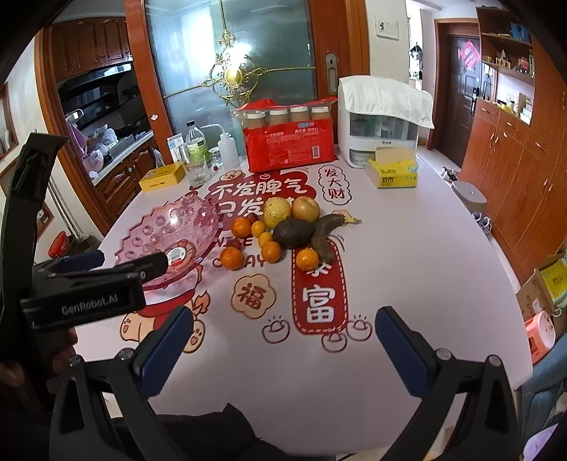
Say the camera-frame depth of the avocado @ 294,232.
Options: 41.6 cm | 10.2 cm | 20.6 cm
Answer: 41.6 cm
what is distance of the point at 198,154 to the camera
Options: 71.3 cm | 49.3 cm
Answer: 71.3 cm
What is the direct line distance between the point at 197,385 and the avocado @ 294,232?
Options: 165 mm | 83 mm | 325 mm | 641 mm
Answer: 325 mm
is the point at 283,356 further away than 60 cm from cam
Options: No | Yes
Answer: No
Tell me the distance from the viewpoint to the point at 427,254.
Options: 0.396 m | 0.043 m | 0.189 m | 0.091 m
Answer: 0.396 m
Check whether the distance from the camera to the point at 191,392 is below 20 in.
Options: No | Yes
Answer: Yes
